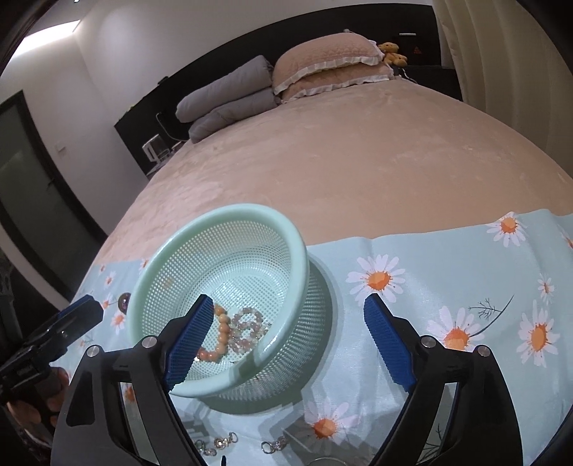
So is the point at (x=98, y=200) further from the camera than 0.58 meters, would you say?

yes

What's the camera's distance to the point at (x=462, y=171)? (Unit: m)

0.250

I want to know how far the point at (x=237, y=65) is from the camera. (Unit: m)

1.202

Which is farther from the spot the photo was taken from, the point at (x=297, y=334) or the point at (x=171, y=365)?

point at (x=297, y=334)

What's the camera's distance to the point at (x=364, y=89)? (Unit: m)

0.793

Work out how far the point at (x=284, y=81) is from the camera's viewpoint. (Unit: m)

1.022

